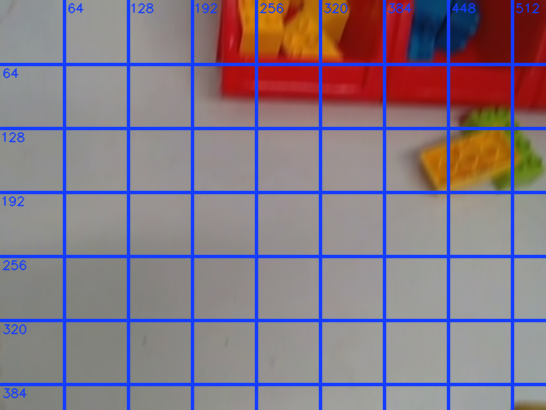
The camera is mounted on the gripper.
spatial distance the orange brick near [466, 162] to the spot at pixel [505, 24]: 130 mm
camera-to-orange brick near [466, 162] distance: 396 mm
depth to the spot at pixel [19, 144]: 354 mm
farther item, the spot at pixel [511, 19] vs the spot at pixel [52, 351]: the spot at pixel [511, 19]
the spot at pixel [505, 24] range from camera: 440 mm
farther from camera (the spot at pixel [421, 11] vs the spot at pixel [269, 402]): the spot at pixel [421, 11]
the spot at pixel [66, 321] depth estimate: 301 mm
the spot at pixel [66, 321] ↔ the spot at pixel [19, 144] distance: 136 mm
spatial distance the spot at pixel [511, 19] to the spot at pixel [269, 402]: 350 mm
